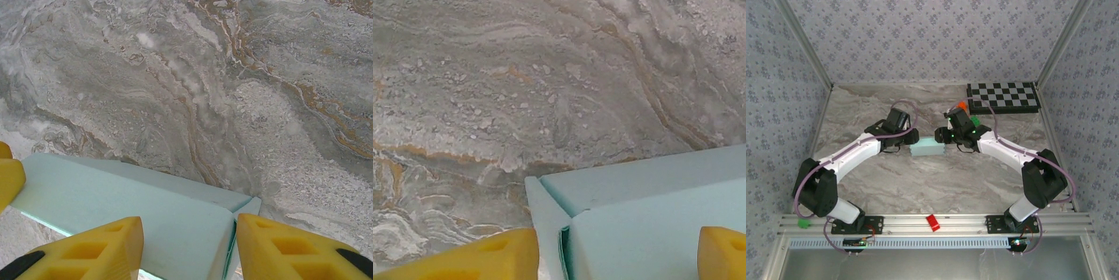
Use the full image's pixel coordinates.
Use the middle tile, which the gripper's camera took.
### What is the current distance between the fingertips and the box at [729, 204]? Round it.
4 cm.

